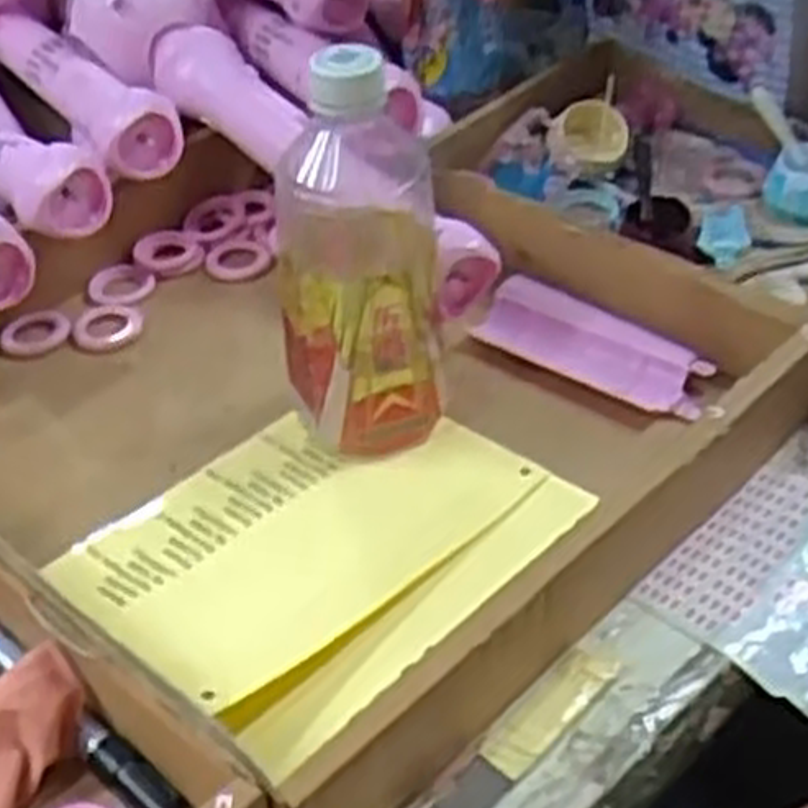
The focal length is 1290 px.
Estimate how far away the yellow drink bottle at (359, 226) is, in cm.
58.1
